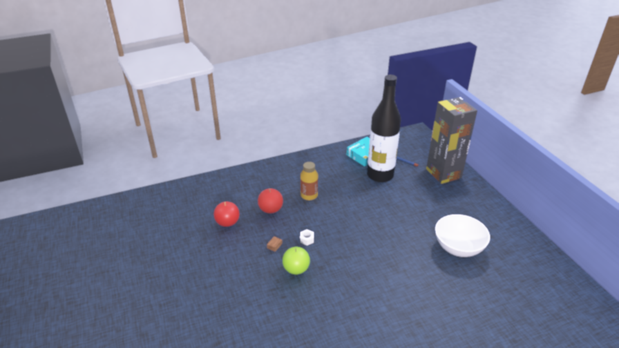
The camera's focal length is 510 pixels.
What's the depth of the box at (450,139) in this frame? Around 1.31 meters
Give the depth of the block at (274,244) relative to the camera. Around 1.20 meters
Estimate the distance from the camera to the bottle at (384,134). Around 1.31 meters
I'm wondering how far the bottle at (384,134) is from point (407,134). Around 0.31 meters
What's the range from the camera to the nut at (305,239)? Around 1.21 meters
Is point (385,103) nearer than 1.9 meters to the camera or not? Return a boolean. True
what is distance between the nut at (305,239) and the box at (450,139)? Around 0.46 meters
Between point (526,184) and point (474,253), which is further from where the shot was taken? Point (526,184)
